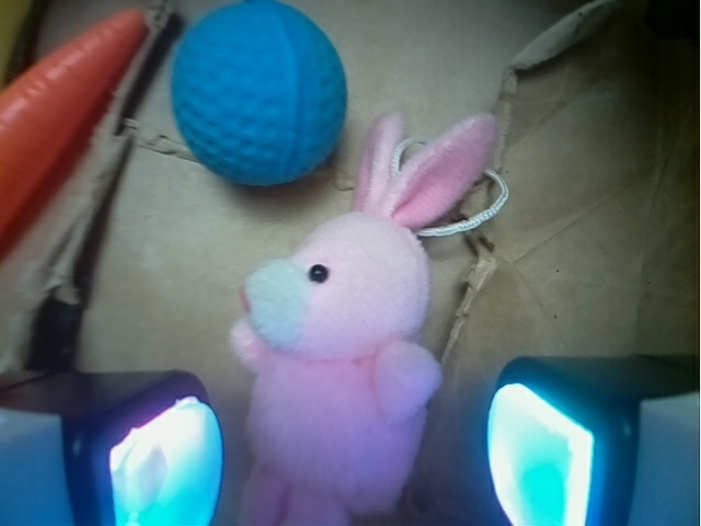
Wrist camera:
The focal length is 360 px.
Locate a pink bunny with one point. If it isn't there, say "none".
(340, 363)
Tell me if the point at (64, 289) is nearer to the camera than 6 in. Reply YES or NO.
YES
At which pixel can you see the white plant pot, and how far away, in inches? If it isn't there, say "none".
none
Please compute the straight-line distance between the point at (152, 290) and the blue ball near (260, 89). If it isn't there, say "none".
2.5 in
